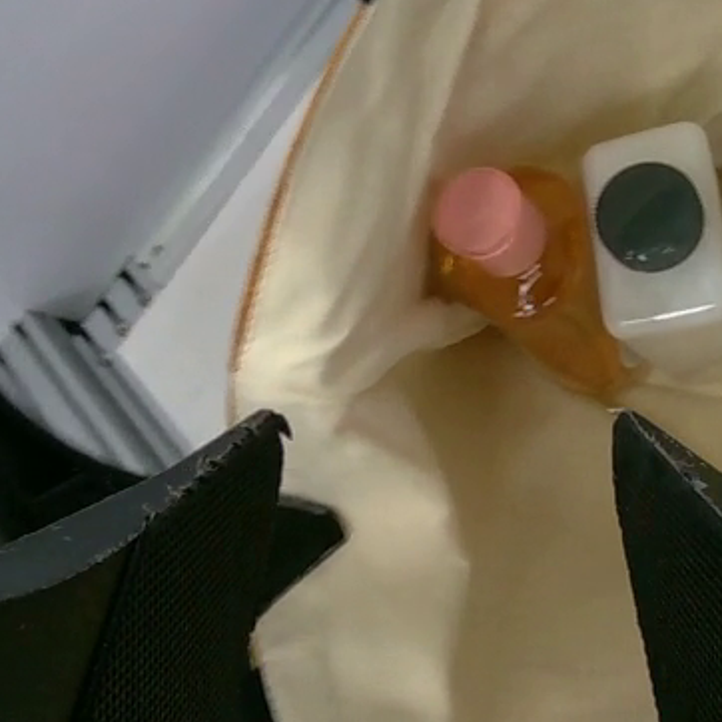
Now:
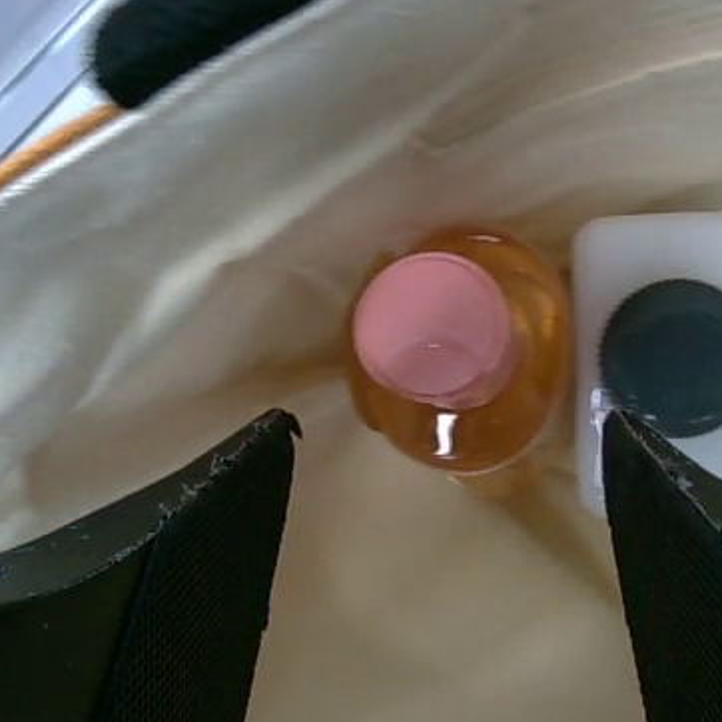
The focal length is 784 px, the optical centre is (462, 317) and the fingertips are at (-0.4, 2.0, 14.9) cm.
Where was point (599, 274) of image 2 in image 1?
[595, 178]
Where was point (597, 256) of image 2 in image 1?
[593, 167]
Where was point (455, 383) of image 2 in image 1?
[492, 241]
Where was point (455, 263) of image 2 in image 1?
[488, 172]
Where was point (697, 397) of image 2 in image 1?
[658, 238]
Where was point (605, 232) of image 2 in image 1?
[599, 150]
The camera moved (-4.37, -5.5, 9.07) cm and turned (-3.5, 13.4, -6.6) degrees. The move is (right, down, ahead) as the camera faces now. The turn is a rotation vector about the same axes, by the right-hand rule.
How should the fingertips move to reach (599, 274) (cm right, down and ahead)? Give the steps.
Match in image 1: (595, 178)
Lens distortion: small
Without the rotation = (595, 178) rotated by (3.5, -13.4, 6.6) degrees = (429, 136)
Parallax in x = 429 - 599 = -170 px
Pixels from centre = 429 - 462 = -33 px
Depth = (focal length * move right - pixels from centre * move ahead) / parallax = (784 * (-4.37) - (-33) * 9.07) / (-170) = (-3426.08 - (-299.31)) / (-170) = -3126.77 / (-170) = 18.4 cm
Right of the camera = (x - centre x) * depth / focal length = (599 - 462) * 18.4 / 784 = 3.2 cm
Down from the camera = (y - centre y) * depth / focal length = (274 - 317) * 18.4 / 784 = -1.0 cm
From the fingertips = (right, down, depth) - fingertips = (3.2, -1.0, 18.4) - (-0.4, 2.0, 14.9) = (3.6, -3.0, 3.5) cm
Would the fingertips close on that exact spot? no
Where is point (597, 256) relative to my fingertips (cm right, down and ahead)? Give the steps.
Match in image 1: (593, 167)
Lens distortion: small
Without the rotation = (593, 167) rotated by (3.5, -13.4, 6.6) degrees = (428, 125)
Parallax in x = 428 - 597 = -169 px
Pixels from centre = 428 - 462 = -34 px
Depth = (focal length * move right - pixels from centre * move ahead) / parallax = (784 * (-4.37) - (-34) * 9.07) / (-169) = (-3426.08 - (-308.38)) / (-169) = -3117.7 / (-169) = 18.4 cm
Right of the camera = (x - centre x) * depth / focal length = (597 - 462) * 18.4 / 784 = 3.2 cm
Down from the camera = (y - centre y) * depth / focal length = (256 - 317) * 18.4 / 784 = -1.4 cm
From the fingertips = (right, down, depth) - fingertips = (3.2, -1.4, 18.4) - (-0.4, 2.0, 14.9) = (3.6, -3.4, 3.5) cm
Would the fingertips close on that exact spot? no
